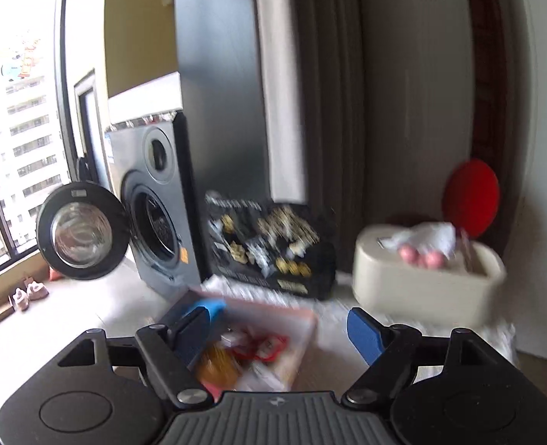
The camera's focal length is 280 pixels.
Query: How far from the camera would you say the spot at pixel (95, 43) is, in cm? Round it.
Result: Approximately 101 centimetres.
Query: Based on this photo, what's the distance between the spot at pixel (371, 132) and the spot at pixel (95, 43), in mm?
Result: 1349 millimetres or so.
